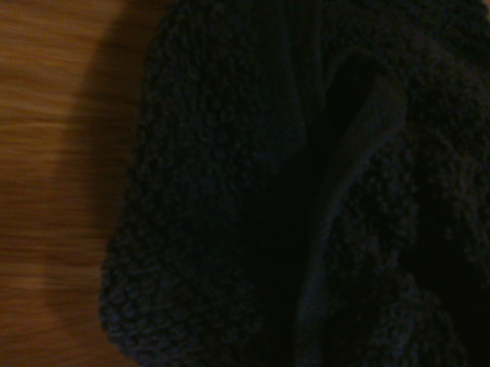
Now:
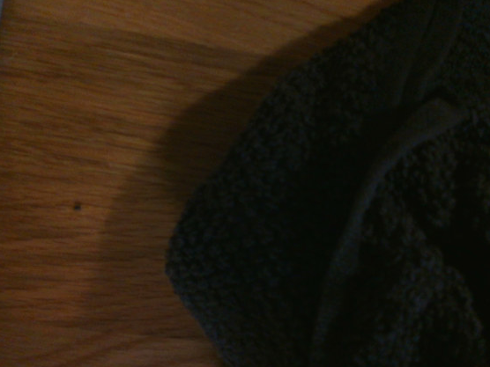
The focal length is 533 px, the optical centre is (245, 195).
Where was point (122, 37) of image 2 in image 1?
out of view
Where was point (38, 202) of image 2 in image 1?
out of view
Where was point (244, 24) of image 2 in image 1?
out of view
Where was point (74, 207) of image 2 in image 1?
out of view
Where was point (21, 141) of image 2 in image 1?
out of view
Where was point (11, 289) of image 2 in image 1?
out of view
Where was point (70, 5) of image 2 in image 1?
out of view
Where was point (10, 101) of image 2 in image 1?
out of view
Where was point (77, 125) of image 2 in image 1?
out of view
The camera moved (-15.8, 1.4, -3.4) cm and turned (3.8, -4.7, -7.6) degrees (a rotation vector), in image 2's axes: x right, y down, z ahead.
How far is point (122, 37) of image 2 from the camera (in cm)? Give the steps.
Match in image 1: out of view, so can't triangulate
Depth by eye ≈ 18.5 cm
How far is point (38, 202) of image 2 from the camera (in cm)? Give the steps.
Match in image 1: out of view, so can't triangulate
Depth by eye ≈ 17.8 cm
